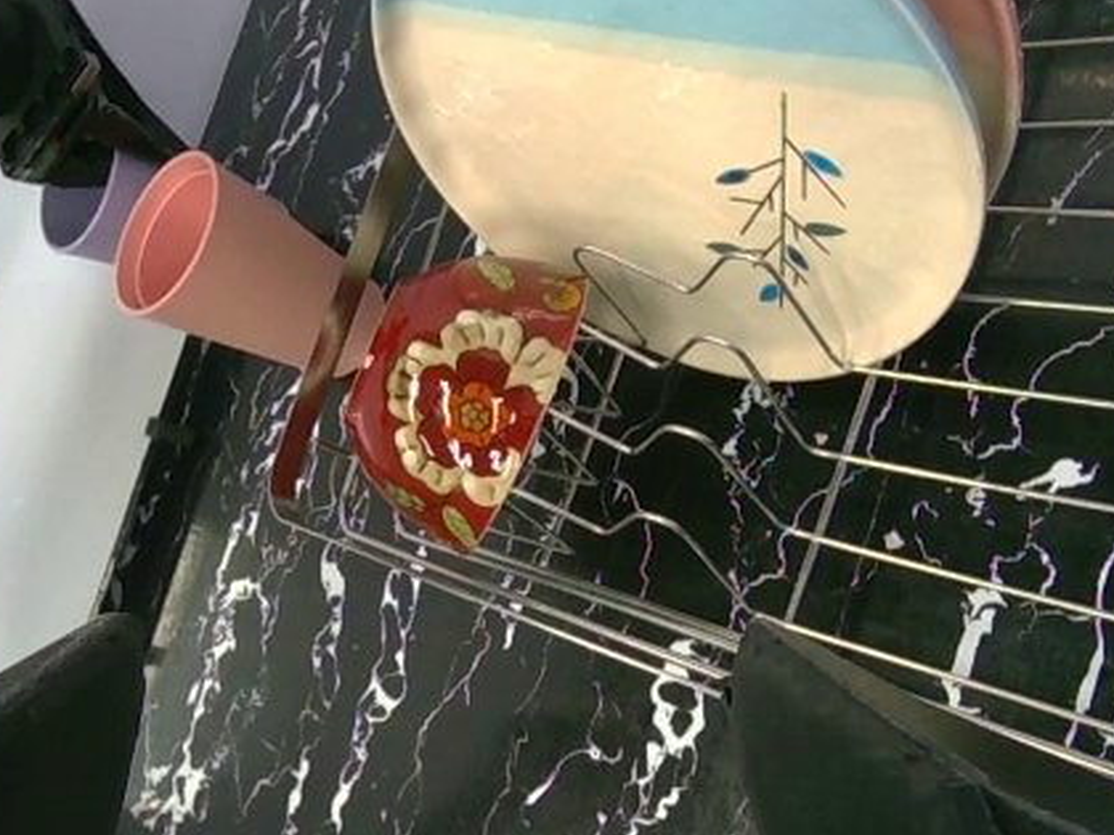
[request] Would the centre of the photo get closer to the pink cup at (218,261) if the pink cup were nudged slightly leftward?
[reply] No
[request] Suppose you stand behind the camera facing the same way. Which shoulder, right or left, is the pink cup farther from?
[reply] Right
